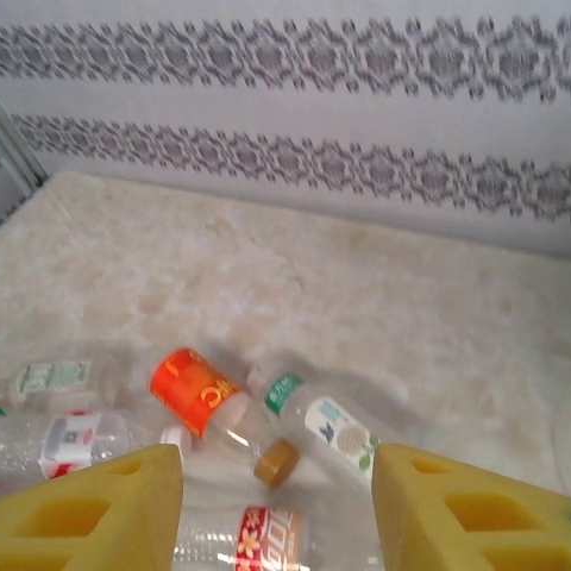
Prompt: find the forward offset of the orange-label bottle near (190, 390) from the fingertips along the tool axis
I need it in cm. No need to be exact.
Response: 27 cm.

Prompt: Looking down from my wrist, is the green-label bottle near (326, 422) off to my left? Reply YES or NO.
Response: NO.

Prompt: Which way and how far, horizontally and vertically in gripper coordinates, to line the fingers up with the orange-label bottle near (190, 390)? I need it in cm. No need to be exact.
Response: Left 7 cm / down 19 cm.

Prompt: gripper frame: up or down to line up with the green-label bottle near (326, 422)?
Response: Down.

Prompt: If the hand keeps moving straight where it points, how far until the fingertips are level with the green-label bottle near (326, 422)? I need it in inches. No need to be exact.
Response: 9 in.

